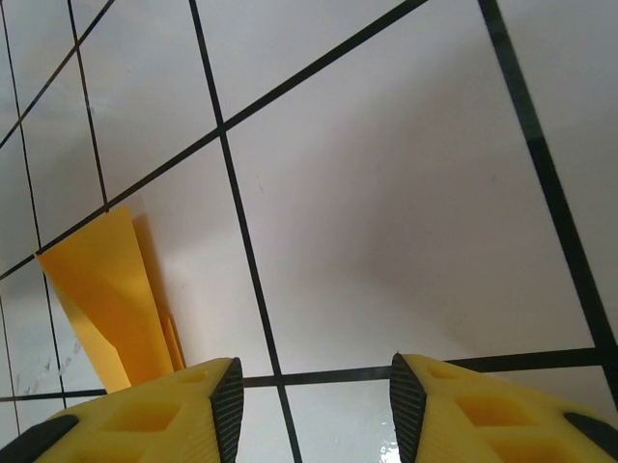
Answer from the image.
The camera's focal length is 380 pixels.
**i need the depth for the spot at <17, 361>
Report lengths in inches. Format: JSON**
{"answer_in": 11.9}

**Checking: how far is the spot at <374, 137> from my camera right now (inches)? Format: JSON**
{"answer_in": 4.5}

**i need the depth for the spot at <283, 381>
Report lengths in inches. Format: JSON**
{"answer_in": 5.5}

